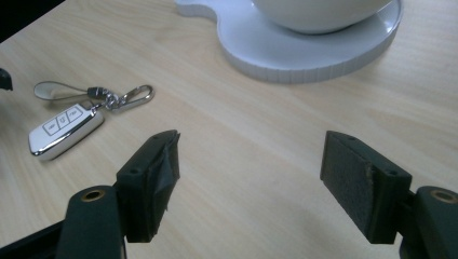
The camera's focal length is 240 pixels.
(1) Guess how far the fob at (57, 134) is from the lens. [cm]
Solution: 20.9 cm
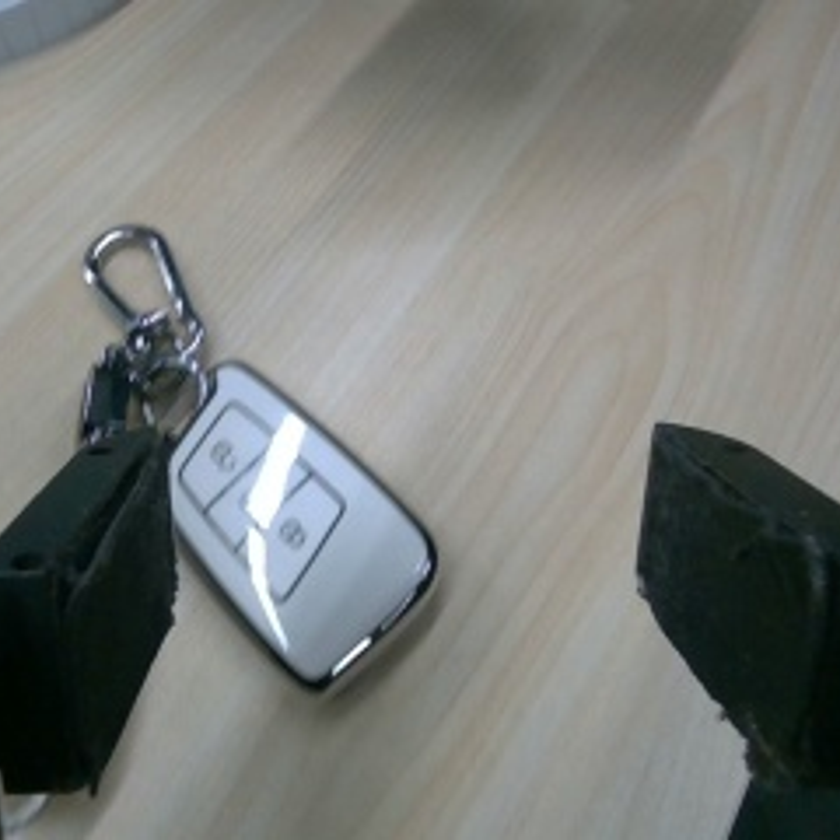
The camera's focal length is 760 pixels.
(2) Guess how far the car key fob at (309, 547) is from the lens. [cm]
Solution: 14.8 cm
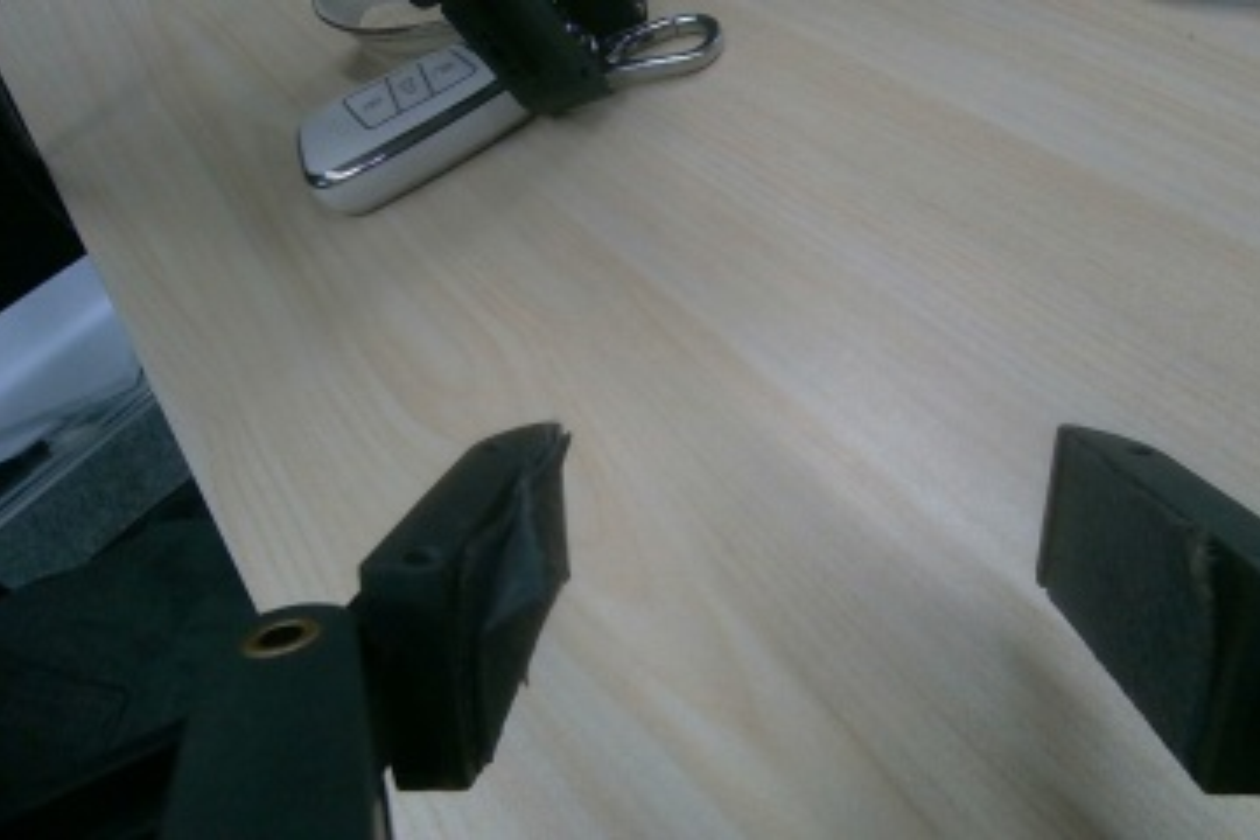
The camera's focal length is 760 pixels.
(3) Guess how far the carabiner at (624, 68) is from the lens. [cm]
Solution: 21.2 cm
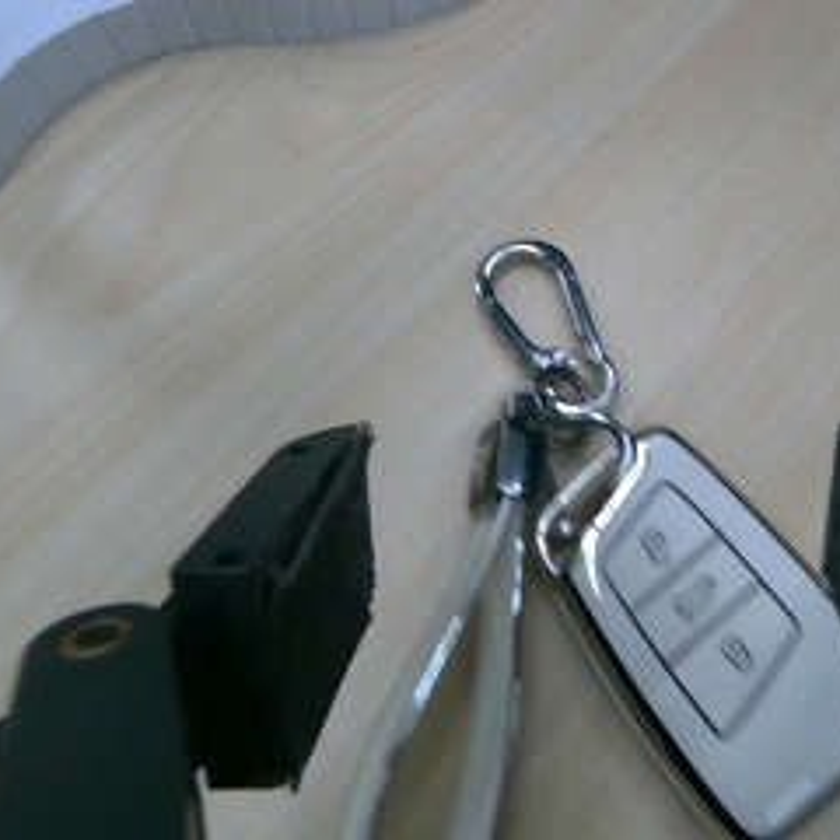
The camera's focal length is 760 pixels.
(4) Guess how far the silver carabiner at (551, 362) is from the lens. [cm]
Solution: 16.0 cm
